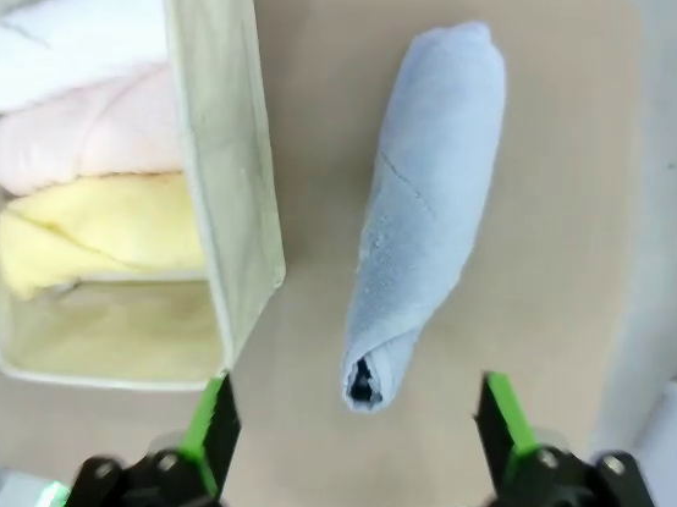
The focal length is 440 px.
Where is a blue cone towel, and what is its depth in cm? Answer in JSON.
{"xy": [427, 205], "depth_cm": 21.8}
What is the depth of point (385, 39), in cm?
30.2
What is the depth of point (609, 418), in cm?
157.5
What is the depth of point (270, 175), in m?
0.335
